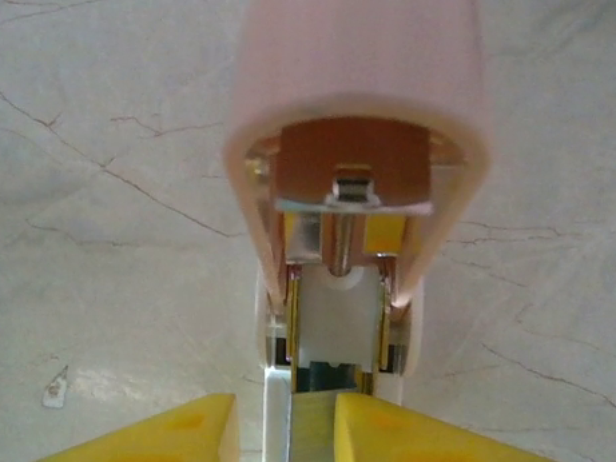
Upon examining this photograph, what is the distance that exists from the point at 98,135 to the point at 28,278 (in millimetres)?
36

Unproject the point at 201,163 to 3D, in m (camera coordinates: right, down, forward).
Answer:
(-0.022, -0.014, 0.108)

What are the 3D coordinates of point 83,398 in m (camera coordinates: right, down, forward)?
(-0.051, 0.038, 0.117)

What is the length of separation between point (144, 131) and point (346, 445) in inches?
2.84

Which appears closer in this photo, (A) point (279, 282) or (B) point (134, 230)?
(A) point (279, 282)

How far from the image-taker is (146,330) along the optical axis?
4.48 inches

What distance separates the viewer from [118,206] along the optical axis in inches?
4.34

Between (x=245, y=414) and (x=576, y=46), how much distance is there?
101mm

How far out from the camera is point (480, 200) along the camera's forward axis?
0.106 metres

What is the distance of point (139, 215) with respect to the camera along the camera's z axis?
110mm

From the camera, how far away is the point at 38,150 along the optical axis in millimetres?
109

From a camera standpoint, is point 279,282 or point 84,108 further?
point 84,108

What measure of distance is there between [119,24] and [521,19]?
7.9 cm

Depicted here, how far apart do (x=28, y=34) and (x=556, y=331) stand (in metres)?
0.126

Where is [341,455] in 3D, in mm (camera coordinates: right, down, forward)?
(5, 36, 84)

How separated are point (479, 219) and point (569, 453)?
0.175 feet

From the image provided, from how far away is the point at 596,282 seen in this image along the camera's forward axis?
0.353 ft

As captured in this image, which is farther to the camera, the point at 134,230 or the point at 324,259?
the point at 134,230

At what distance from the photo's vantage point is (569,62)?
0.335 ft

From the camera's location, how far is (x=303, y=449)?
0.312 ft

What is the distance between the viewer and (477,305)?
110 millimetres
